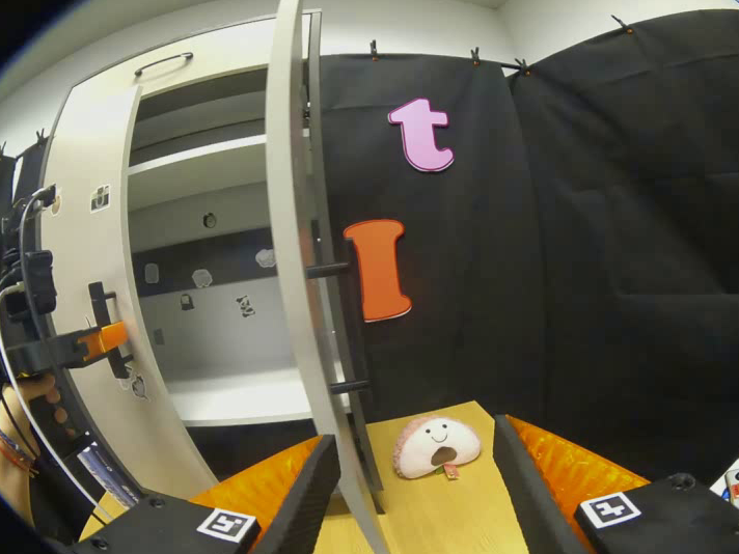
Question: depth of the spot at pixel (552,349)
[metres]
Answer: Around 1.236 m.

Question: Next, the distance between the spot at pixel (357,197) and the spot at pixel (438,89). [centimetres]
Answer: 63.1 cm

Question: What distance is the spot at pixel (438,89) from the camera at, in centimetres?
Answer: I'd say 111.0 cm.

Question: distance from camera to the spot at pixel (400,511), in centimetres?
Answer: About 56.5 cm.

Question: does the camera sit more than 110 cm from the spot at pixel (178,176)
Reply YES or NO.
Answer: NO

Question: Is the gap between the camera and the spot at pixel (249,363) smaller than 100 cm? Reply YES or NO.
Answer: YES

